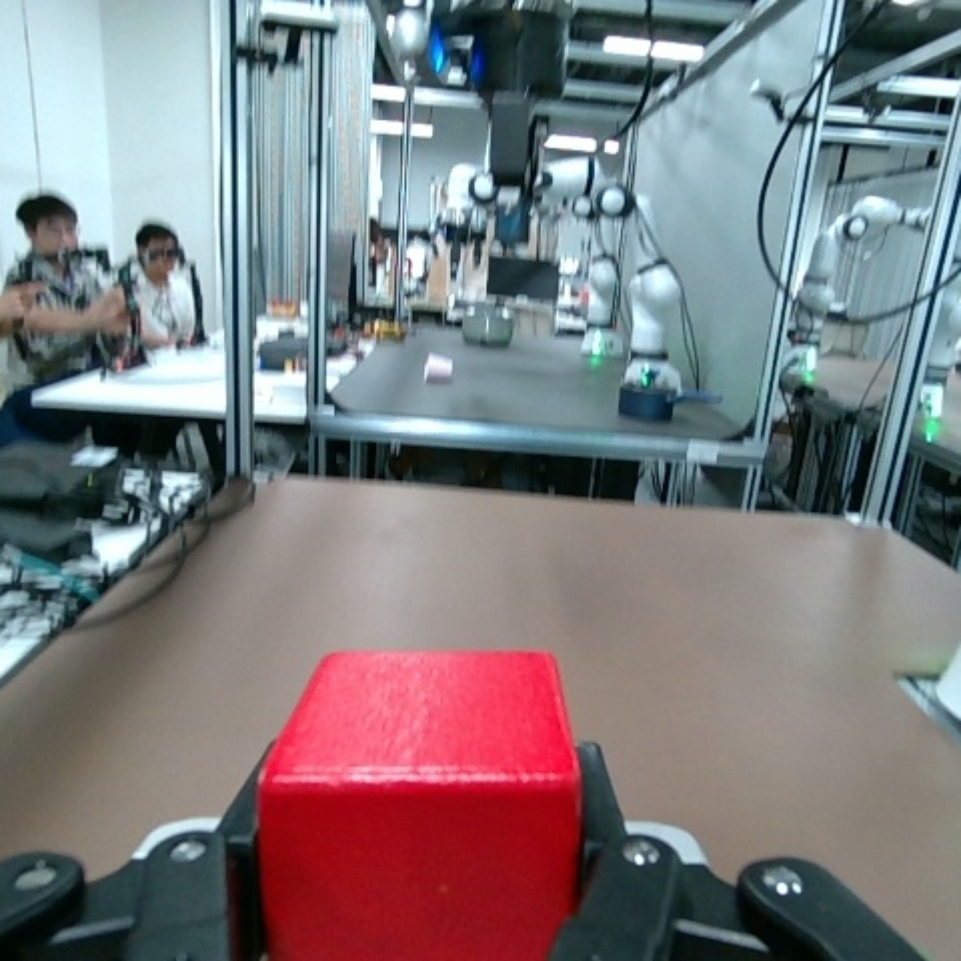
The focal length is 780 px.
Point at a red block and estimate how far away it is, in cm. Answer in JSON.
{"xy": [421, 825], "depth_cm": 12.6}
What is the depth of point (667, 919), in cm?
9.9
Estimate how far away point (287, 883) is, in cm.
12.6
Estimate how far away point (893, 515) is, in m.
1.531
